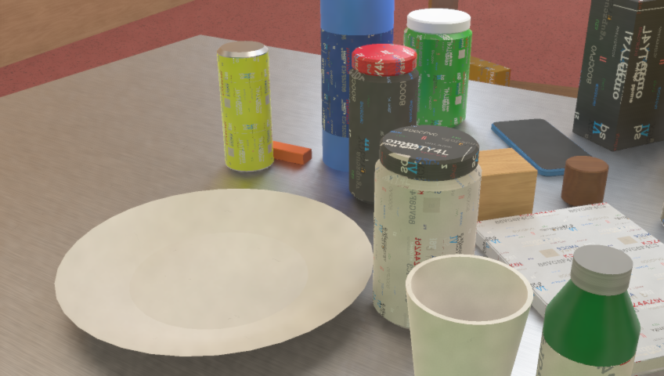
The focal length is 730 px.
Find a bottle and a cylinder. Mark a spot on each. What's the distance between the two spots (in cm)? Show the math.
Bottle: pixel (591, 318), depth ≈ 38.2 cm
Cylinder: pixel (584, 181), depth ≈ 69.9 cm
Gap in the image plane ≈ 13.0 cm
Depth gap = 69.9 − 38.2 = 31.7 cm
Total distance = √(gap in the image plane² + depth gap²) = √(13.0² + 31.7²) = 34.3 cm
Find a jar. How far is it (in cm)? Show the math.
Position in the image: (421, 207)
Edge pixels: (373, 226), (476, 228)
Size in pixels = √((476 − 373)² + (228 − 226)²) = 103 px
Physical size ≈ 7.2 cm
Depth = focal length × physical size ÷ size in pixels = 730 × 7.2 ÷ 103 = 51.0 cm
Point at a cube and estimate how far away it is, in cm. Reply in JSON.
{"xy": [505, 184], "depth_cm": 66.1}
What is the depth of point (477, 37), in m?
3.857
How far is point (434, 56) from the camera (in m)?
0.857
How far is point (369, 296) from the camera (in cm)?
57.8
